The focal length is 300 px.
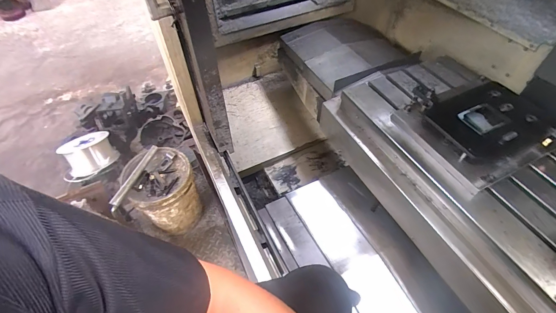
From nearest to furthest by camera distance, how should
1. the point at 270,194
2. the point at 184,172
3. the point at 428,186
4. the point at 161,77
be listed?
the point at 428,186, the point at 184,172, the point at 270,194, the point at 161,77

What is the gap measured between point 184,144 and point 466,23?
1.820m

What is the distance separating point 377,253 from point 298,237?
0.303 m

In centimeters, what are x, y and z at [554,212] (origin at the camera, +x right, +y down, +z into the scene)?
(79.9, 16.1, 85.3)

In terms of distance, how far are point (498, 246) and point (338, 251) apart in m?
0.515

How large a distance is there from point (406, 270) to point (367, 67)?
37.06 inches

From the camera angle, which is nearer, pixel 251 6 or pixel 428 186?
pixel 428 186

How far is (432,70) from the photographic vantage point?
4.167ft

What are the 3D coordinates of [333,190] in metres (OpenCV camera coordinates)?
(0.247, 0.150, 1.320)

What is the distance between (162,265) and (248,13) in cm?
164.1

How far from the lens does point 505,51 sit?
143.4 centimetres

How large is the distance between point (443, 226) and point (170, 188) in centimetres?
104.0

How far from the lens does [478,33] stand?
152.3cm

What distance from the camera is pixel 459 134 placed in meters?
1.024

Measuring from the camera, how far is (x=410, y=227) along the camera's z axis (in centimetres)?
113.5

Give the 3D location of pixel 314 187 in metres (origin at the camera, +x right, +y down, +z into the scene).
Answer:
(0.163, 0.138, 1.334)

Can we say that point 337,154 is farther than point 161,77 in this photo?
No

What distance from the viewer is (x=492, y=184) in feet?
2.916

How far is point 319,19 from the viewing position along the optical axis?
182.5 centimetres

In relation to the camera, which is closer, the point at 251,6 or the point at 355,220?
the point at 355,220

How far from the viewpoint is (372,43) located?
152.2cm

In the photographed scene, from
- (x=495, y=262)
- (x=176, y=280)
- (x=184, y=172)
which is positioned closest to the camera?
(x=176, y=280)

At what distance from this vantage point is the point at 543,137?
967mm
